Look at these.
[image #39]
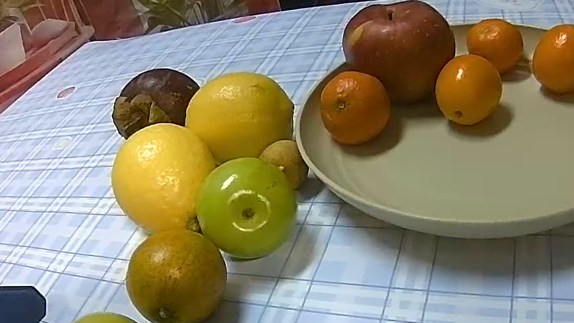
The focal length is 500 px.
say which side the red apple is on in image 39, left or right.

Right.

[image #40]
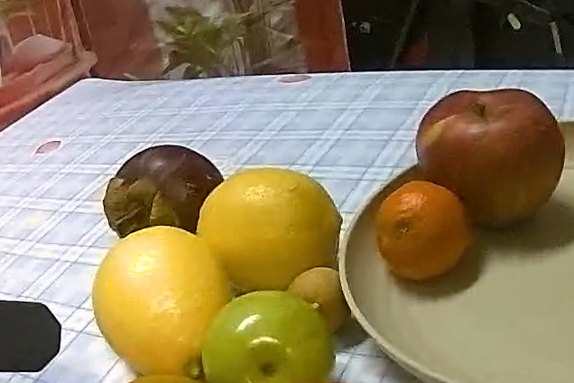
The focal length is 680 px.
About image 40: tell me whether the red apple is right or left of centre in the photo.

Right.

